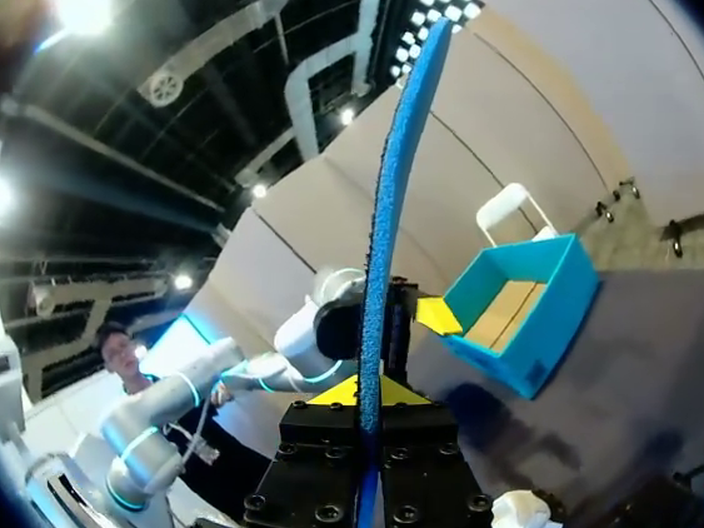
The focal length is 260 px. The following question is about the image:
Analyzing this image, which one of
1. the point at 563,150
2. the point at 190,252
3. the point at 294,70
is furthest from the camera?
the point at 190,252

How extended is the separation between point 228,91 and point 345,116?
2757 millimetres

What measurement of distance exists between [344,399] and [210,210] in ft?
20.902

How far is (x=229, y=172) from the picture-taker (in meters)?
4.964

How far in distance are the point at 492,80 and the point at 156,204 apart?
510.1 cm

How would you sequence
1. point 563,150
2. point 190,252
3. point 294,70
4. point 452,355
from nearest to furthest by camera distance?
point 452,355, point 563,150, point 294,70, point 190,252

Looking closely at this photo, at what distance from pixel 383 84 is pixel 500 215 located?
4735 mm

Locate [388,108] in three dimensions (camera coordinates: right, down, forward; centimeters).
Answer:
(25.0, -117.6, 172.3)

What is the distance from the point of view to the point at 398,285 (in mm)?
270

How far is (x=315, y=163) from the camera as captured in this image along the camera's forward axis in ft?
6.069

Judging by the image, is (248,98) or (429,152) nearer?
(429,152)

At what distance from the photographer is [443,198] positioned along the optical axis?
1.812 meters

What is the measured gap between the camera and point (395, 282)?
10.99 inches

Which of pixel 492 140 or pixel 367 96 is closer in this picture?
pixel 492 140

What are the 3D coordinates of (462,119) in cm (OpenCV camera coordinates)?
(78.8, -108.8, 162.0)

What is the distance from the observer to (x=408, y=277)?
185.0 centimetres

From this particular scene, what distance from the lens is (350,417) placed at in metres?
0.075

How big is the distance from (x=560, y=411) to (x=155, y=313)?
6.997 m

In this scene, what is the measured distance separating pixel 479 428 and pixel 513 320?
299mm

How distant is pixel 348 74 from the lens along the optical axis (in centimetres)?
449.6

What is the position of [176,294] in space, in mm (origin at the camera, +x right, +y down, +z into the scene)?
(-4261, 664, 5343)

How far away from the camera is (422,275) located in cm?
188.4

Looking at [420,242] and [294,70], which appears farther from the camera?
[294,70]
